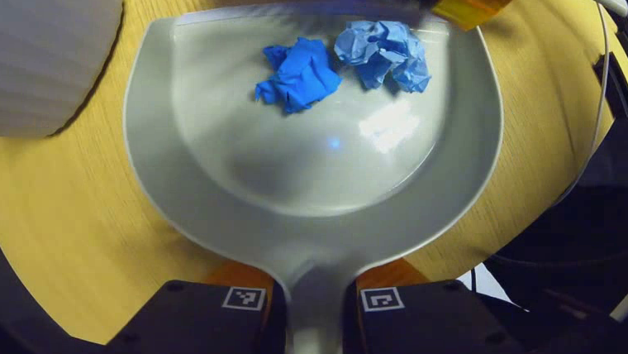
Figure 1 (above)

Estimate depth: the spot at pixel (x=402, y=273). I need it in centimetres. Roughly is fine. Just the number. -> 10
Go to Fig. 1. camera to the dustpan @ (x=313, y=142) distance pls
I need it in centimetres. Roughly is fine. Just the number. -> 14
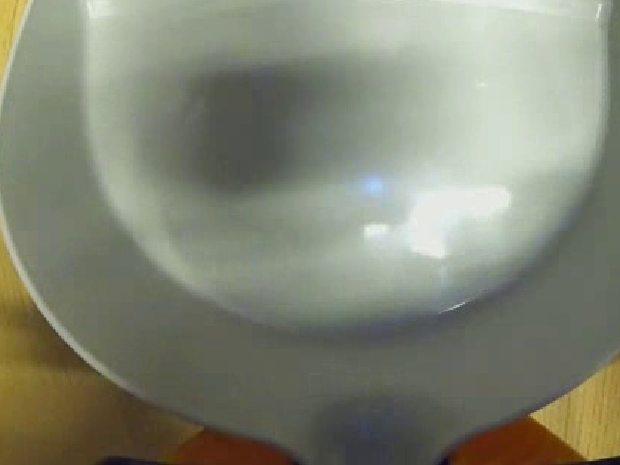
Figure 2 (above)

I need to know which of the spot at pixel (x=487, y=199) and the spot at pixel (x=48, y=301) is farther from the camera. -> spot at pixel (x=487, y=199)
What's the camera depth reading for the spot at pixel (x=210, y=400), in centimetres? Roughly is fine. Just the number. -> 11
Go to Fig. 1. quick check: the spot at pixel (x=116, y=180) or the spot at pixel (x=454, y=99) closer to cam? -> spot at pixel (x=454, y=99)
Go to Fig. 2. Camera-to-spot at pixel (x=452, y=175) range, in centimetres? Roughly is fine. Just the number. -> 15
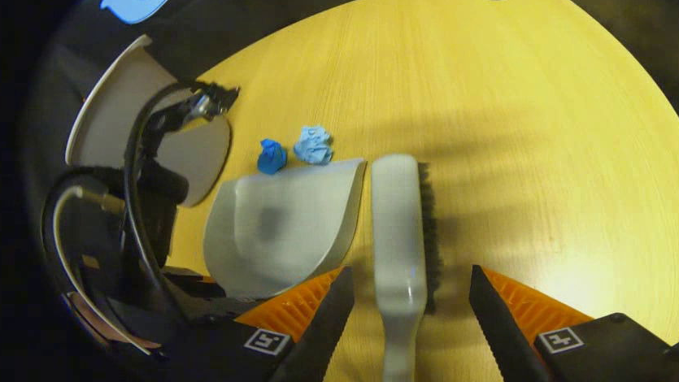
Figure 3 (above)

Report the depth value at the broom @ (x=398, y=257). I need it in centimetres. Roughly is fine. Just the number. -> 17
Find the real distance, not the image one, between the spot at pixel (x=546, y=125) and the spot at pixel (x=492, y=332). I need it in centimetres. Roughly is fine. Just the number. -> 21
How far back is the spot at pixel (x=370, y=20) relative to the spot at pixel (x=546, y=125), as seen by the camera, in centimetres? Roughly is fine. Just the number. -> 19
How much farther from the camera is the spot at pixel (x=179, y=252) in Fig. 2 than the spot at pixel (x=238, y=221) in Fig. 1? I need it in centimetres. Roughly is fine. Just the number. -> 2
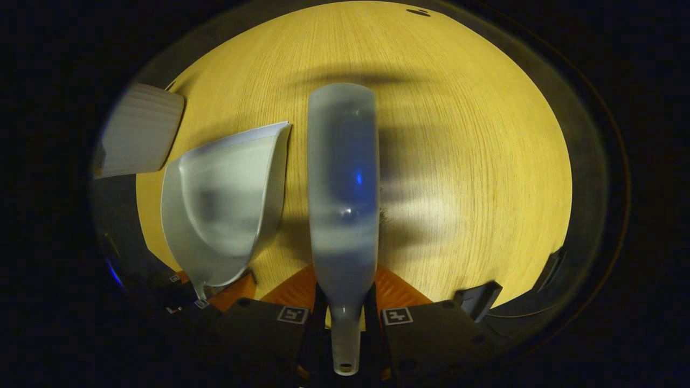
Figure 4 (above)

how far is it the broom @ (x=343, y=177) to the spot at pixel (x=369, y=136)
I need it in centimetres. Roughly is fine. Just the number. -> 3
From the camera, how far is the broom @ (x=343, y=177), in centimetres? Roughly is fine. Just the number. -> 9
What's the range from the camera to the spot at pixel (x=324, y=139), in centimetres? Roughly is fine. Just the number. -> 9
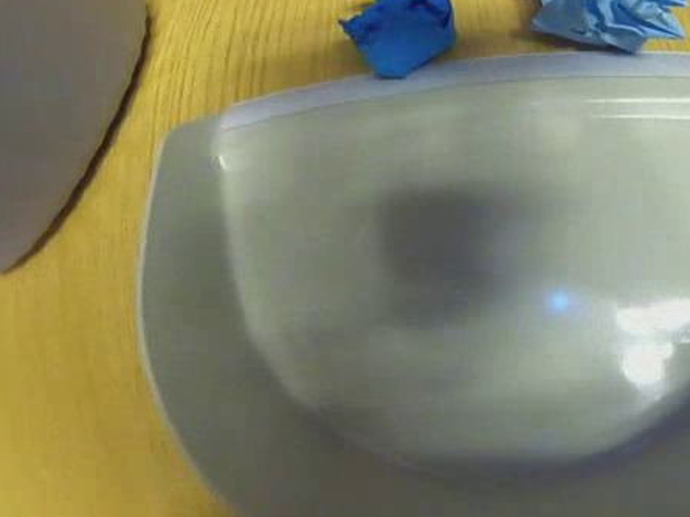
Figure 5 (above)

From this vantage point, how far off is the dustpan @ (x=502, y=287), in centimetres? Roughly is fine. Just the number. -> 14
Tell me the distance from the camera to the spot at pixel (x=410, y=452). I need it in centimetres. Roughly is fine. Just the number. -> 14
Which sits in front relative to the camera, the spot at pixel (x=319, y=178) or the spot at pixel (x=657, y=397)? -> spot at pixel (x=657, y=397)
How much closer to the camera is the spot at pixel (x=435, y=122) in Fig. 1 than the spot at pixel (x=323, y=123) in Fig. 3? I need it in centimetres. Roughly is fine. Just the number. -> 16
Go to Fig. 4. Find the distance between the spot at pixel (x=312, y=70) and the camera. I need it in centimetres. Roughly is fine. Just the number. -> 11
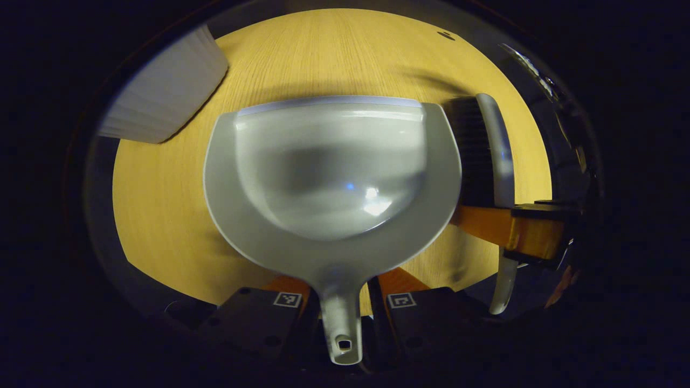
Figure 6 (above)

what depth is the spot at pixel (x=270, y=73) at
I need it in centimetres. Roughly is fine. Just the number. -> 12
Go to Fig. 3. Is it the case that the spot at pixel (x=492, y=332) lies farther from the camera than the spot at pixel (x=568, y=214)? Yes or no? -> No.
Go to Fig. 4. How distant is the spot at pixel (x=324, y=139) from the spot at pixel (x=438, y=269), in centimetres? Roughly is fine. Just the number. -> 15
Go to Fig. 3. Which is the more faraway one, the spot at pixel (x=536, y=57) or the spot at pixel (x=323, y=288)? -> spot at pixel (x=536, y=57)
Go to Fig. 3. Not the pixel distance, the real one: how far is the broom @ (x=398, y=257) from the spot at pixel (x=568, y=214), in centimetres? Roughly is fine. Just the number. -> 14
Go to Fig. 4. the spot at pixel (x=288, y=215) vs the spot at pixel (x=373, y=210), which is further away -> spot at pixel (x=288, y=215)
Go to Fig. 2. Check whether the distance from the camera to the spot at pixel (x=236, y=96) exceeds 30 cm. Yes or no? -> No.
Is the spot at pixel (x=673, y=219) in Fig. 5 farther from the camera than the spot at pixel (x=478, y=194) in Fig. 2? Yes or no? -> No.
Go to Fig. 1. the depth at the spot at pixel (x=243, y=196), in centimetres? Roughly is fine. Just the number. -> 15
